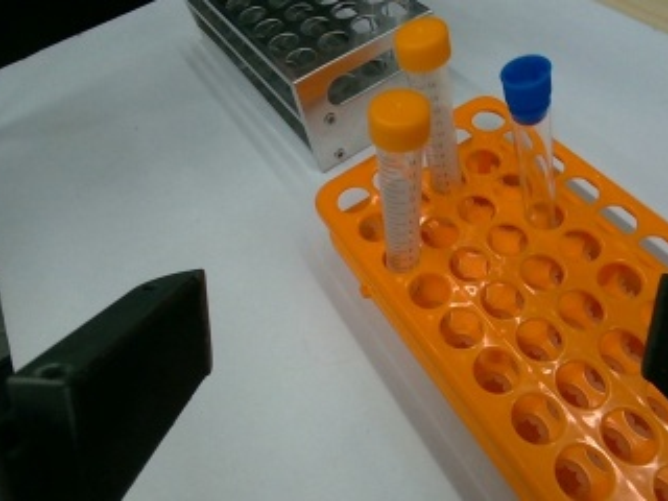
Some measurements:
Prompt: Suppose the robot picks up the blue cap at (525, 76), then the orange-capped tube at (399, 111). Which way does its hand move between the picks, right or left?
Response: left

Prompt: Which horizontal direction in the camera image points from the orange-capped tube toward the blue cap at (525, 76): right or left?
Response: right

